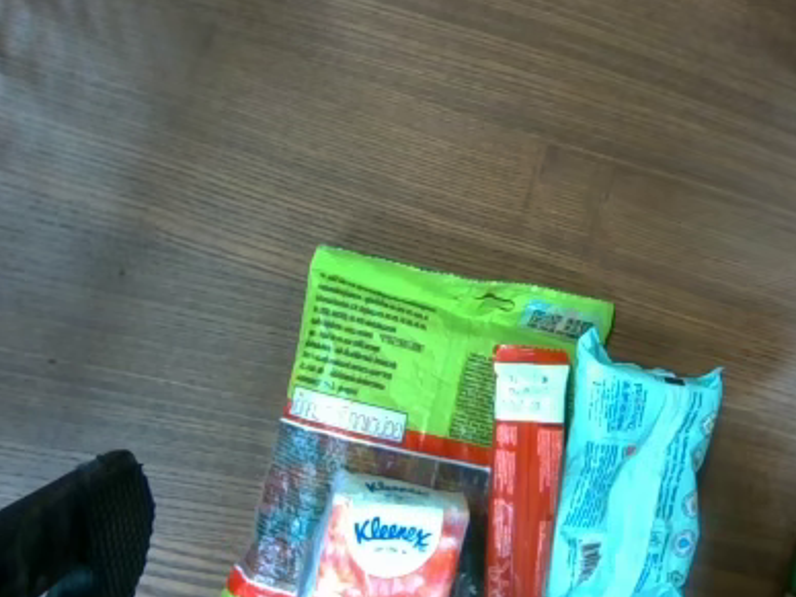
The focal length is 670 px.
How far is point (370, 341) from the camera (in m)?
0.281
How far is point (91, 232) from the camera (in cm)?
28.1
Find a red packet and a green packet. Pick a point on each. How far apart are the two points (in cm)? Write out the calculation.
Red packet: at (532, 370), depth ≈ 28.9 cm
Green packet: at (405, 325), depth ≈ 28.6 cm
Offset in the image plane ≈ 5.8 cm
Depth offset = 28.9 − 28.6 = 0.3 cm
Straight-line distance = √(offset in the image plane² + depth offset²) = √(5.8² + 0.3²) = 5.8 cm
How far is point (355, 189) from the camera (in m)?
0.308
